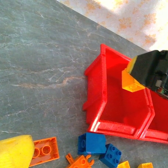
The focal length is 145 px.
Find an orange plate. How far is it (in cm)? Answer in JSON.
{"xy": [44, 150], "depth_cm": 21.0}
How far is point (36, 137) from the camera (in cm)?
22.8
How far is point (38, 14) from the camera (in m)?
0.360
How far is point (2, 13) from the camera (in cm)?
30.0
